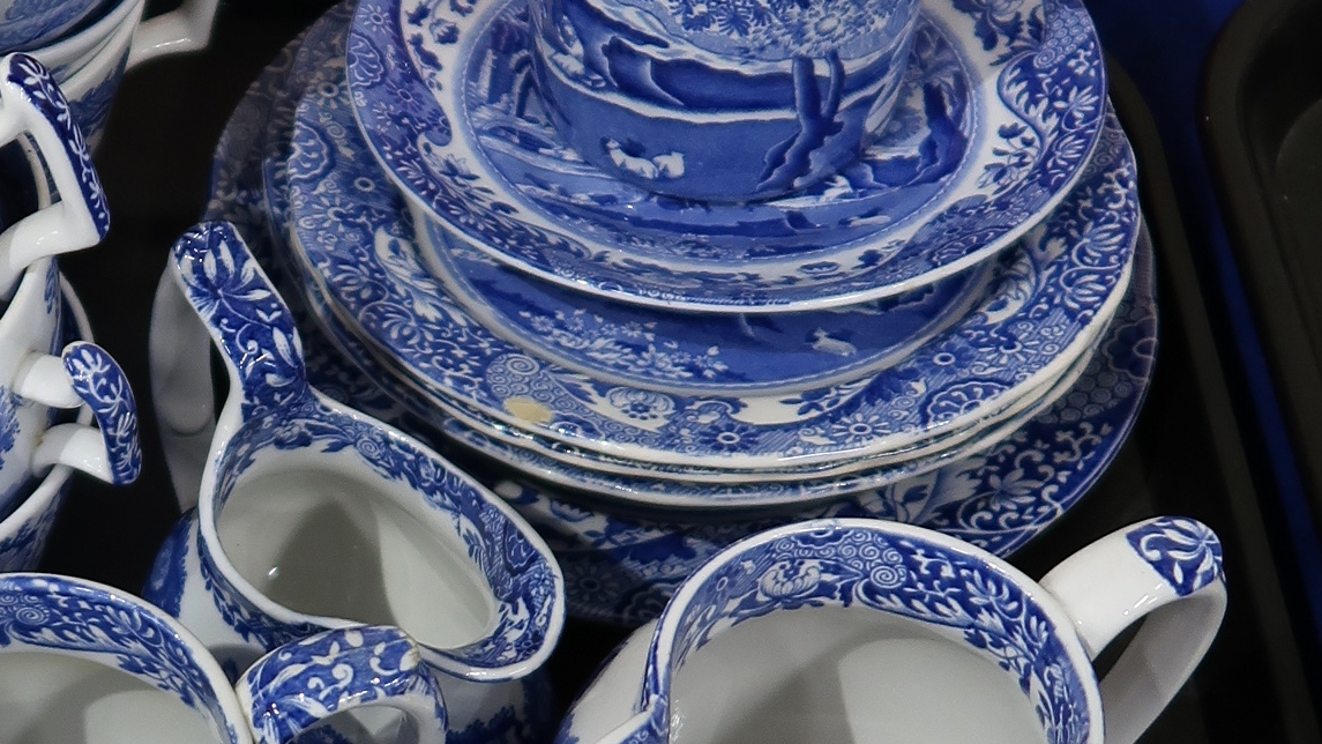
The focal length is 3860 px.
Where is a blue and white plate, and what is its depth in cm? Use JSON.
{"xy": [693, 422], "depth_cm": 68.5}
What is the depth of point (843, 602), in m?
0.649
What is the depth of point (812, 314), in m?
0.696
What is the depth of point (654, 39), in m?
0.665
